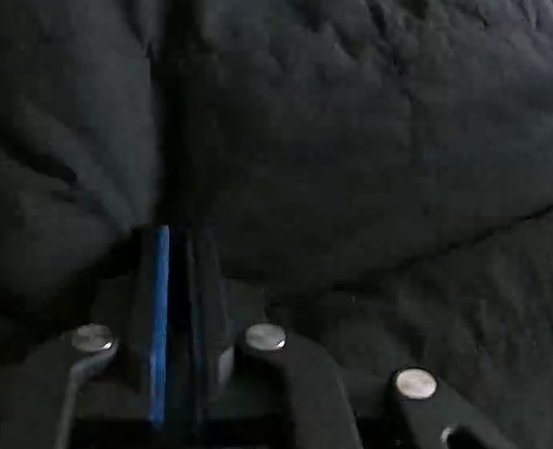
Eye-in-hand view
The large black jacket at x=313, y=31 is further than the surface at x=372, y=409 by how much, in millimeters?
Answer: 69
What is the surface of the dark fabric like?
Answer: It looks soft and puffy, with wrinkles and seam lines running across it.
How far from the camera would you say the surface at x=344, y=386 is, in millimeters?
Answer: 76
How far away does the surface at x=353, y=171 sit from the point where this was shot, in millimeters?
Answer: 135
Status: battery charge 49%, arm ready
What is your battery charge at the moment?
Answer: My battery charge is at 49%.
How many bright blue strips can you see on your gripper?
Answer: One
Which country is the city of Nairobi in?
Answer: Kenya
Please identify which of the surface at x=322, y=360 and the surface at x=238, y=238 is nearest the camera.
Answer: surface at x=322, y=360
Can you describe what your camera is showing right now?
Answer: My dark gripper is at the bottom of the view, with its jaws close together. Behind it, dark, puffy fabric with creases and seams fills the rest of the picture.
